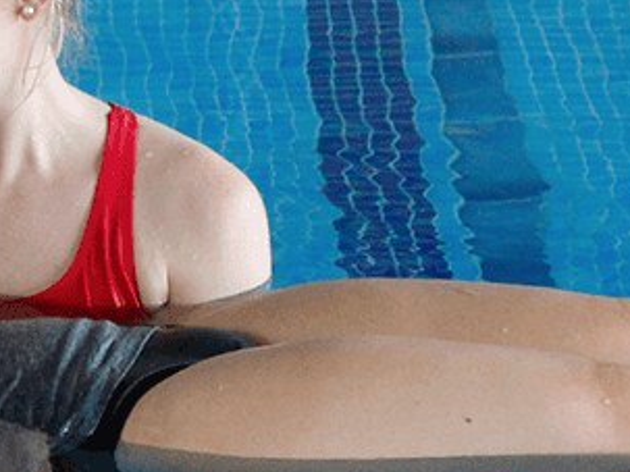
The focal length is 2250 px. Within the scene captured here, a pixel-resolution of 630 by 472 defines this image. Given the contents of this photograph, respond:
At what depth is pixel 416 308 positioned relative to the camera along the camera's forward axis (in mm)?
2736

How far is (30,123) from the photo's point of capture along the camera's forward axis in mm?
2658

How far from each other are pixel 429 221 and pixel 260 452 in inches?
61.4

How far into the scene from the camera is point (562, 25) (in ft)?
14.9

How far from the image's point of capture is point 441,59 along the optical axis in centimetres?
443

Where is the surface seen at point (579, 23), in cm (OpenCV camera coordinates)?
(52, -42, 453)

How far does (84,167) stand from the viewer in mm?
2692

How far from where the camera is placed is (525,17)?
4561 mm

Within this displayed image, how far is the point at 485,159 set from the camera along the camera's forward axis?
4132 mm

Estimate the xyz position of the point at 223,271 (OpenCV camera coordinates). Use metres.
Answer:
(-0.11, 0.04, 2.74)

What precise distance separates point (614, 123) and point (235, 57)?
0.74 meters

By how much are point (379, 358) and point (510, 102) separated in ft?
6.27

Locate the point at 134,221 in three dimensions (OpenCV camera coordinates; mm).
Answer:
(-218, -17, 2701)

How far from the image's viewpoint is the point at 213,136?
13.7 ft

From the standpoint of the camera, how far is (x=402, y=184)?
13.3 ft

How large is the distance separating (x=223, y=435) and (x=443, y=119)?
1.92m

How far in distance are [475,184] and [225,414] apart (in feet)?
5.65
